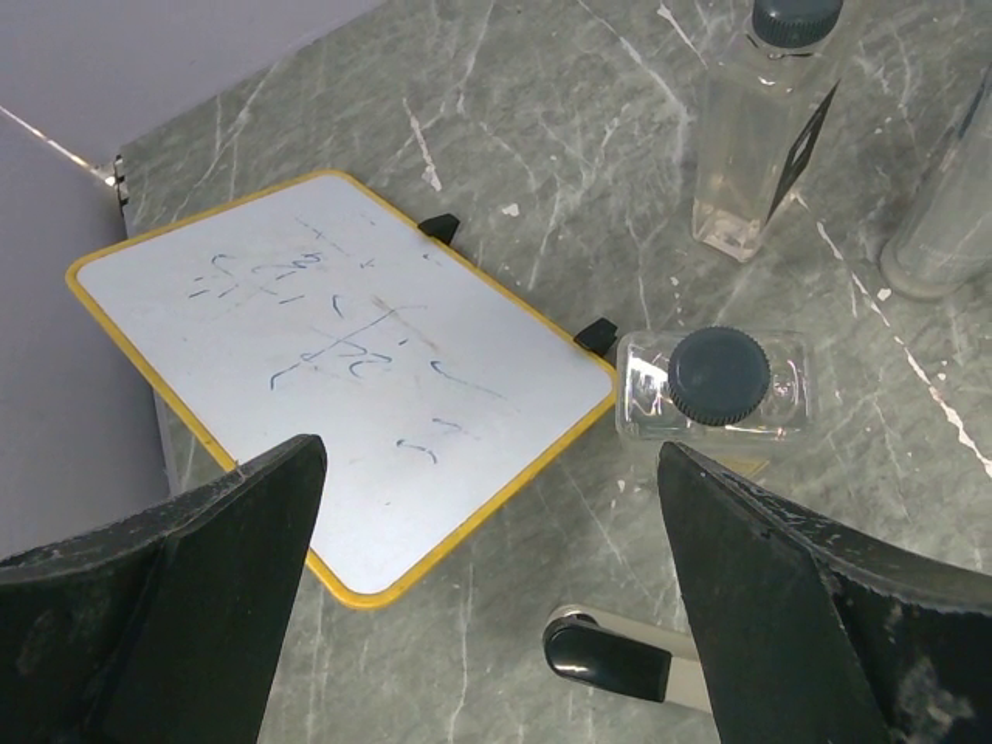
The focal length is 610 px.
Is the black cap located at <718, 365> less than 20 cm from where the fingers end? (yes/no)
Yes

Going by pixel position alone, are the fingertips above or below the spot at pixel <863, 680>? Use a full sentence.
The fingertips appear above the spot at pixel <863, 680> in the camera image.

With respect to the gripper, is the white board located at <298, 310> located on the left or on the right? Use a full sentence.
From the hand's current position, the white board located at <298, 310> is to the left.

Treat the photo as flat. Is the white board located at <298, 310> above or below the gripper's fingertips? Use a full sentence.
In the photo, the white board located at <298, 310> is above the gripper's fingertips.

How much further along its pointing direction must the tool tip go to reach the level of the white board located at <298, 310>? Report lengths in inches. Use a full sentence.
Counting only the direction the gripper points, the white board located at <298, 310> is ahead of the jaw tips by 8 in.

